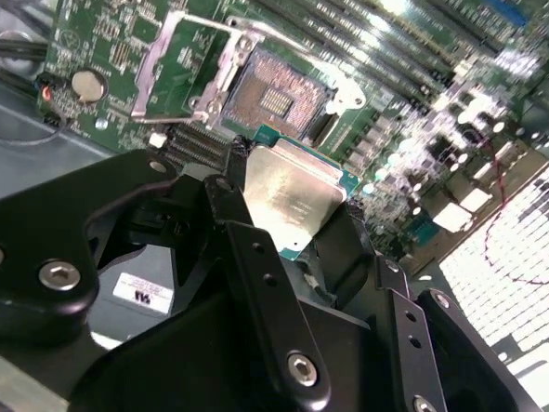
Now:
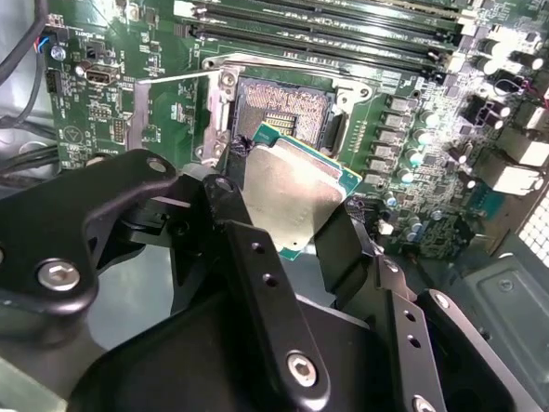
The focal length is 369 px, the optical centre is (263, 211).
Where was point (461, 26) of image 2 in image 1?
[453, 74]
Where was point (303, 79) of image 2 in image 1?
[311, 69]
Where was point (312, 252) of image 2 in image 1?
hidden
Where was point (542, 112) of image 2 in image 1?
[489, 169]
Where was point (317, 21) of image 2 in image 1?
[341, 22]
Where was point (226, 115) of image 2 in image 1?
[231, 77]
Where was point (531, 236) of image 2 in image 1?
[449, 267]
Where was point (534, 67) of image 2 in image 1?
[494, 129]
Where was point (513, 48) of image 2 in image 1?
[484, 108]
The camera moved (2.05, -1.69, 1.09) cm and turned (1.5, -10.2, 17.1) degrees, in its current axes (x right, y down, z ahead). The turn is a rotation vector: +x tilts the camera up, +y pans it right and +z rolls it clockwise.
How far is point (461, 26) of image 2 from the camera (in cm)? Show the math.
Match in image 1: (453, 74)
Lens distortion: small
With the camera's turn undone = (453, 74) rotated by (-1.5, 10.2, -17.1) degrees = (487, 7)
Shift in x = 487 - 461 = 26 px
Pixels from centre = 487 - 263 = 224 px
Depth = (focal length * move right - pixels from centre * move ahead) / shift = (369 * 2.05 - 224 * 1.09) / 26 = (756.45 - 244.16) / 26 = 512.29 / 26 = 19.7 cm
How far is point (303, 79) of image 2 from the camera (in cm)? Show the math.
Match in image 1: (311, 69)
Lens distortion: small
With the camera's turn undone = (311, 69) rotated by (-1.5, 10.2, -17.1) degrees = (334, 58)
Shift in x = 334 - 303 = 31 px
Pixels from centre = 334 - 263 = 71 px
Depth = (focal length * move right - pixels from centre * move ahead) / shift = (369 * 2.05 - 71 * 1.09) / 31 = (756.45 - 77.39) / 31 = 679.06 / 31 = 21.9 cm
